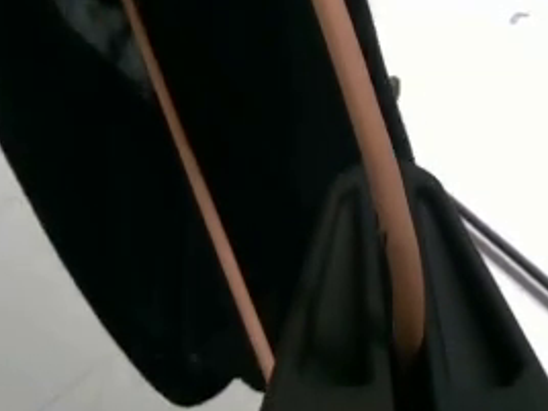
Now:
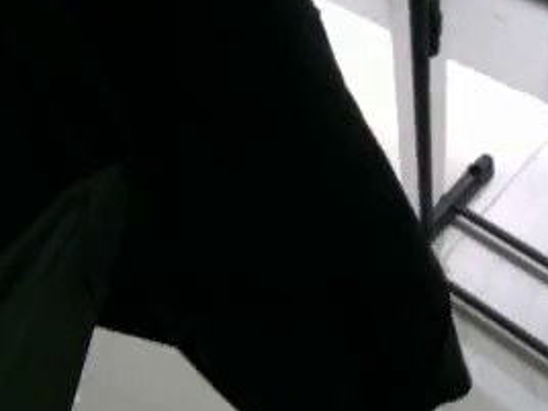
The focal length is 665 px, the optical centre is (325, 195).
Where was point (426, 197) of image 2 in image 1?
hidden
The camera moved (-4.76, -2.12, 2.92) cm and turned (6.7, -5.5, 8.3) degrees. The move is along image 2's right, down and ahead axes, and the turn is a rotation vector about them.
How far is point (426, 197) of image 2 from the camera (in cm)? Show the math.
Match in image 1: hidden, so can't triangulate
Estimated depth ≈ 113.7 cm
